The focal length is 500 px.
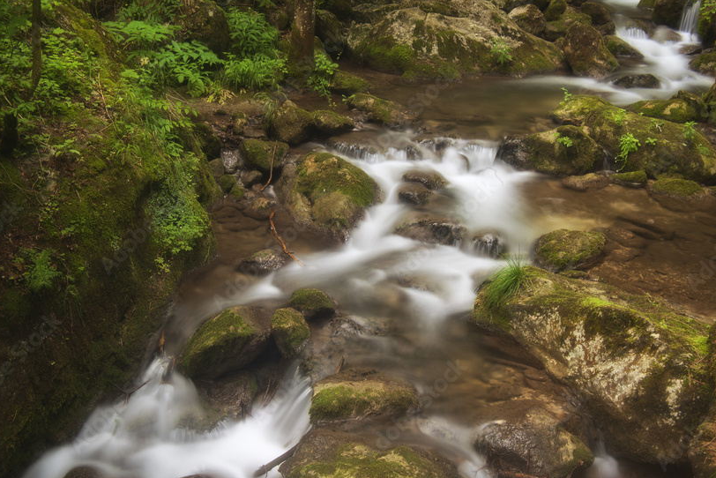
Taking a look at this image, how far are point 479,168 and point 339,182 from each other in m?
2.84

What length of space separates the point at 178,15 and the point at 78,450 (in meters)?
7.79

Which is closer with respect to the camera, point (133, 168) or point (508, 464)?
point (508, 464)

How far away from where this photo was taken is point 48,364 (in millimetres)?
4109

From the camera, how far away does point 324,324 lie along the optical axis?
224 inches

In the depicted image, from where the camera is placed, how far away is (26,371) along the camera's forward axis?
156 inches

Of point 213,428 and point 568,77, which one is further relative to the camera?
point 568,77

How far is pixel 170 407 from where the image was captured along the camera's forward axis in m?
4.85

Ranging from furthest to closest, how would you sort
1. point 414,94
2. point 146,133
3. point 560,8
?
point 560,8, point 414,94, point 146,133

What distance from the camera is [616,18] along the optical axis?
16.7 meters

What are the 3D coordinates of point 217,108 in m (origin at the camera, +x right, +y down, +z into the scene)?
(-2.61, -2.42, 9.31)

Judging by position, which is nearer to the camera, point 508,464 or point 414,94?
point 508,464

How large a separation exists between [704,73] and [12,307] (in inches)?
611

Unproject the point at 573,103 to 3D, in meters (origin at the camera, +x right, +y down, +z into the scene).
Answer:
(4.45, -2.79, 10.59)

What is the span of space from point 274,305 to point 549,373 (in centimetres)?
309

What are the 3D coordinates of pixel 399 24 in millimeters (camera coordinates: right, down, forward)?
(1109, -5712, 13623)

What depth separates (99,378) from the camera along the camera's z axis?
15.1 feet

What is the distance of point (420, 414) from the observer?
187 inches

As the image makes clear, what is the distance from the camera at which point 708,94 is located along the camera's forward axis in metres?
10.5

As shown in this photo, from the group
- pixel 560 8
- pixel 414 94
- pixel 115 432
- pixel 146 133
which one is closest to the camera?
pixel 115 432

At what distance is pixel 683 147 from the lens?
863 centimetres

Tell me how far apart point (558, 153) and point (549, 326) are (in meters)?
4.73

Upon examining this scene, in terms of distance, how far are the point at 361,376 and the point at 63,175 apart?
3.41m
